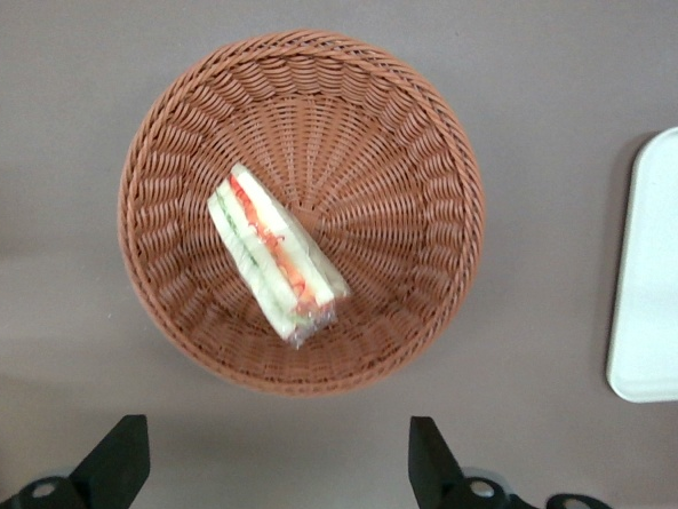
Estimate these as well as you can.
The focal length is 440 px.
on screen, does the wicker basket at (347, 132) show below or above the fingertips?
above

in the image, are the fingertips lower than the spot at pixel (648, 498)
no

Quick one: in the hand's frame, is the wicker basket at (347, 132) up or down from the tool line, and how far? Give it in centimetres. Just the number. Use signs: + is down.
-14.0

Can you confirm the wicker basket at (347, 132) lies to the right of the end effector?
yes

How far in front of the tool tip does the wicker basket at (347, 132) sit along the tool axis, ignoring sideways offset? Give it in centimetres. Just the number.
23.4

